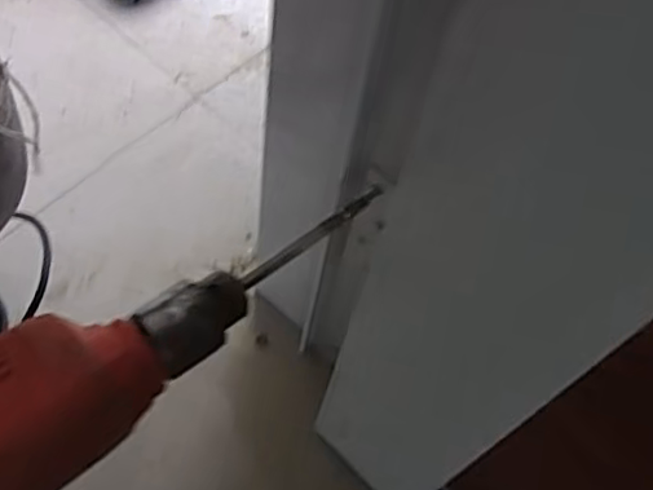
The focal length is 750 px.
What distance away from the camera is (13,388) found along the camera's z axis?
27.2cm

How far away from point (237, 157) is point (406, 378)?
1.077ft

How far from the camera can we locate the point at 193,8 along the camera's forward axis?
0.774 m

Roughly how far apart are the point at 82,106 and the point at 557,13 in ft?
1.660

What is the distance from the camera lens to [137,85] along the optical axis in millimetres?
719

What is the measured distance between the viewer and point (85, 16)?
2.487 ft

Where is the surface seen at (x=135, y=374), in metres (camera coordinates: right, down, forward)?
(-0.076, 0.050, 0.294)

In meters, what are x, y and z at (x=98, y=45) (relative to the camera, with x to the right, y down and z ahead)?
(-0.237, -0.206, 0.741)

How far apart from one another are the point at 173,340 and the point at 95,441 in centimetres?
4.9

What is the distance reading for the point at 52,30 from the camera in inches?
29.39

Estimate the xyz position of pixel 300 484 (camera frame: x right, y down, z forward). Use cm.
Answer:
(-2.6, 19.8, 65.9)

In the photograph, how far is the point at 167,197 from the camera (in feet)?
2.220

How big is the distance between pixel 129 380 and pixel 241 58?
512mm

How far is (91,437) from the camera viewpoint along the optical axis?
0.960 feet

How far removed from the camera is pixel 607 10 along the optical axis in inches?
12.50

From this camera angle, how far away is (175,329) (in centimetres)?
30.3

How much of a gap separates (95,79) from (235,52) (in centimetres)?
14.6
